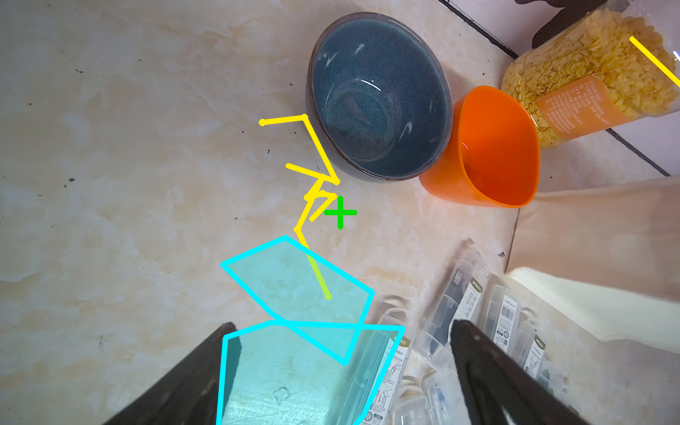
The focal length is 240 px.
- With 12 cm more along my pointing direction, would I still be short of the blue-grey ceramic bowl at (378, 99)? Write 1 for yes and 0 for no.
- 1
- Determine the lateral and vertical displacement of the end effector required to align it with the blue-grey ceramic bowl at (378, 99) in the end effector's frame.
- 4.0 cm to the right / 6.7 cm up
